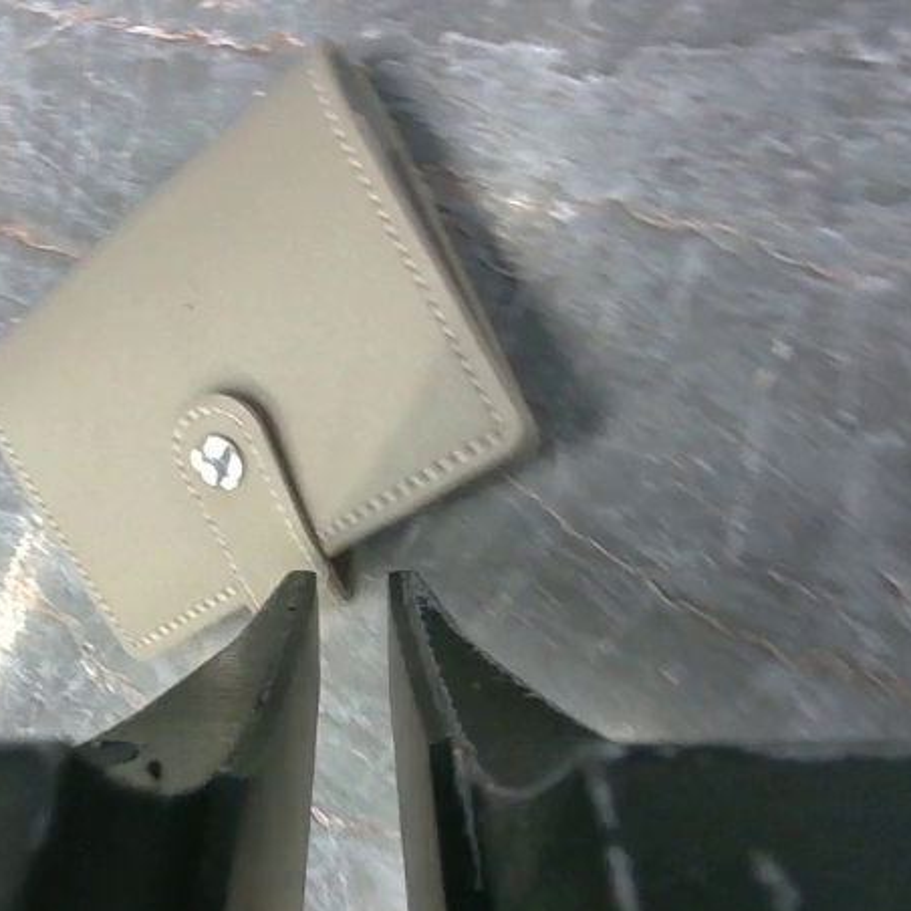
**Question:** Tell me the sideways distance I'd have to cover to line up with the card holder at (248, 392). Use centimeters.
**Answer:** Left: 1.8 cm

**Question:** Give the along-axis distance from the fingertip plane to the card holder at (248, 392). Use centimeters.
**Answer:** 2.8 cm

